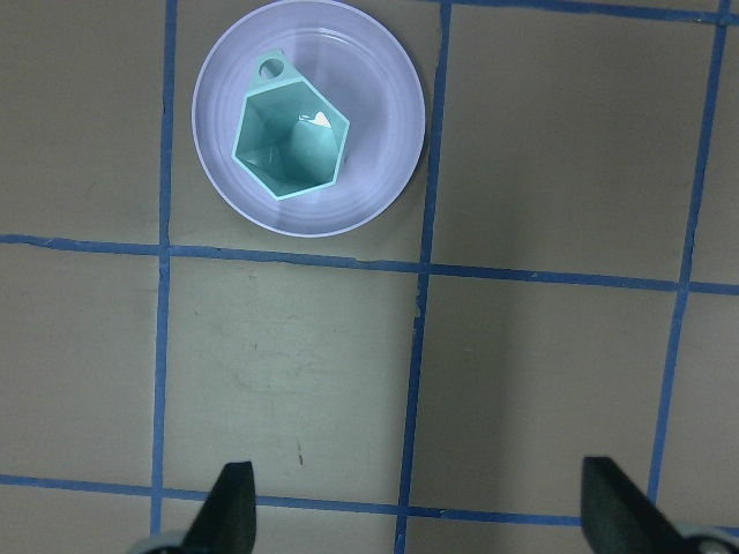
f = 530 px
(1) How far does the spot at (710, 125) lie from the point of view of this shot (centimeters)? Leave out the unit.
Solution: 48.1
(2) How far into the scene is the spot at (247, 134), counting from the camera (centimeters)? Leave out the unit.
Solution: 40.3
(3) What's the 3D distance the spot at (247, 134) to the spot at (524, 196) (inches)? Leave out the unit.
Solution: 9.9
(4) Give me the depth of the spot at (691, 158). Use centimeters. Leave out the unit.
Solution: 48.5
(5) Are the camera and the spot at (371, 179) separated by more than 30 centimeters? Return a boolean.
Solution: true
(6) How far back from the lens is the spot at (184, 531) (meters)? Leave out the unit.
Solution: 0.533
